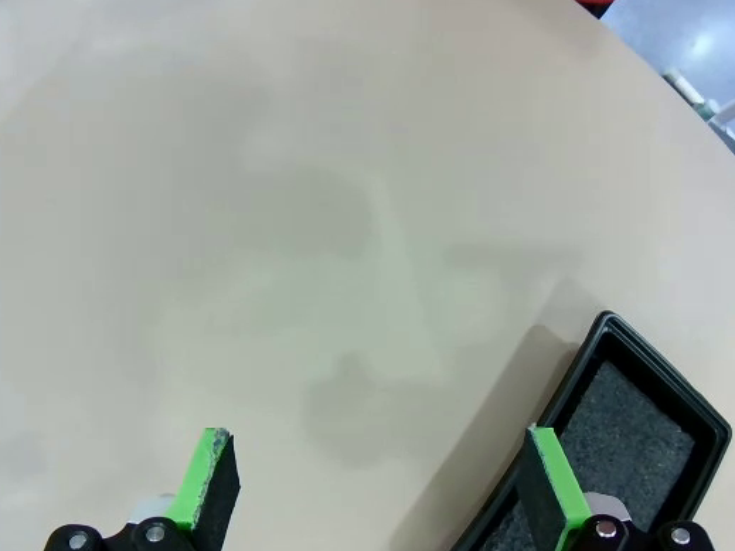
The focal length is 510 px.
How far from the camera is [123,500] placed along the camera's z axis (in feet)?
0.757

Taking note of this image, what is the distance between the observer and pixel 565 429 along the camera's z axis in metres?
0.266

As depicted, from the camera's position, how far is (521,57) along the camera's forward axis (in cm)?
31.9

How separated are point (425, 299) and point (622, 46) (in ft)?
0.872

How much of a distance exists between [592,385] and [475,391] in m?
0.073

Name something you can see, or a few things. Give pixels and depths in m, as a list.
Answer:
- shallow black tray [647,367]: 0.265 m

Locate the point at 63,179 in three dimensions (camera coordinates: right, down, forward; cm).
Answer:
(-17.6, -5.7, 25.6)

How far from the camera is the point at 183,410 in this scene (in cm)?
24.6

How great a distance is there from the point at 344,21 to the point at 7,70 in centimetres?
23.0

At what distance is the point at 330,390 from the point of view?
0.851ft

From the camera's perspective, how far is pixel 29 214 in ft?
0.816

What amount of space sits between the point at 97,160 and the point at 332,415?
0.196m

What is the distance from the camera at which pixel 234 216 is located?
268 mm

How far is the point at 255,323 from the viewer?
0.852ft

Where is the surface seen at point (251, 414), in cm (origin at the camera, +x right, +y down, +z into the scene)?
(-6.0, 7.1, 25.1)

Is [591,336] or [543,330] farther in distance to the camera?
[543,330]

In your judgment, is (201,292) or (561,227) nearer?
(201,292)
